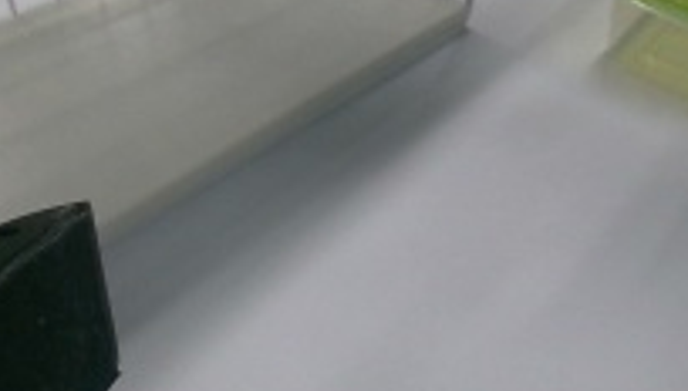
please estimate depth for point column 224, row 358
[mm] ~254 millimeters
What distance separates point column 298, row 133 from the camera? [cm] ~35.1 centimeters
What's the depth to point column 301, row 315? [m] ~0.271 meters
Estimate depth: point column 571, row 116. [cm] ~37.8 centimeters
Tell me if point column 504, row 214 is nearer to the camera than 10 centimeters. no
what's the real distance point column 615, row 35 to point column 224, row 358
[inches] ~12.7 inches
